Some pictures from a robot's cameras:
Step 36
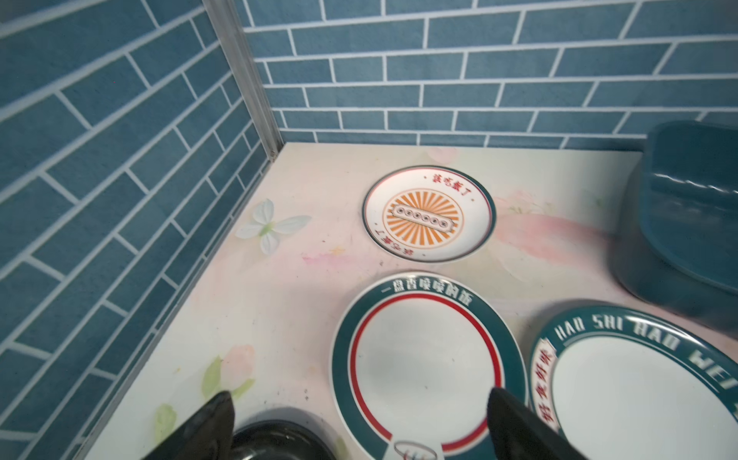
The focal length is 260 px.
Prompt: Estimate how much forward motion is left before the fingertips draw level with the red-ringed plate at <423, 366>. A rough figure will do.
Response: About 12 cm, forward only.

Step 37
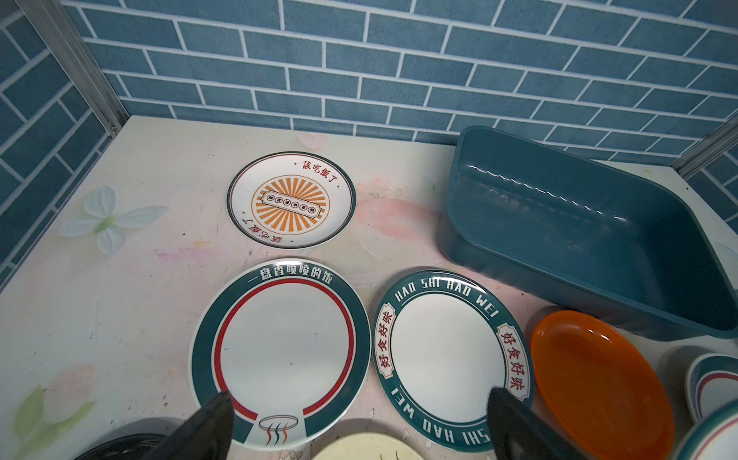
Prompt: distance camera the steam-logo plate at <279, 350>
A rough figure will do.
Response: Close to 28 cm.

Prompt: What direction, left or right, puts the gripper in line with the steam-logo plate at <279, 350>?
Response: Should be left.

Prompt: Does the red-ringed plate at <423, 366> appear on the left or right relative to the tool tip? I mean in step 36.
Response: Hmm, right.

